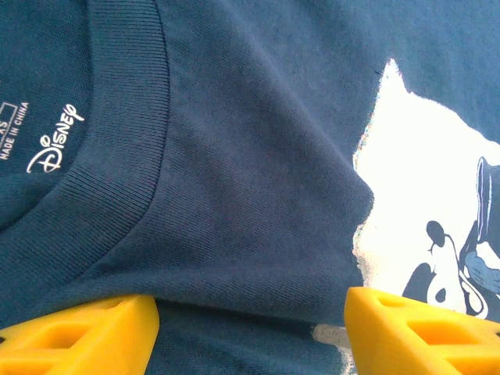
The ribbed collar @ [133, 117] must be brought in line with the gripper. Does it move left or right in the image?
right
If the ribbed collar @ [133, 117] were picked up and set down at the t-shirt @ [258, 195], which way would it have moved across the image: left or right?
right
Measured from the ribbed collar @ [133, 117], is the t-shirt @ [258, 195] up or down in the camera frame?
down
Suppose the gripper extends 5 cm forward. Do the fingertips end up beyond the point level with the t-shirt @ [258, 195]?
yes
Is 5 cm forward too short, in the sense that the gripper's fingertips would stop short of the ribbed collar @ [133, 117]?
no
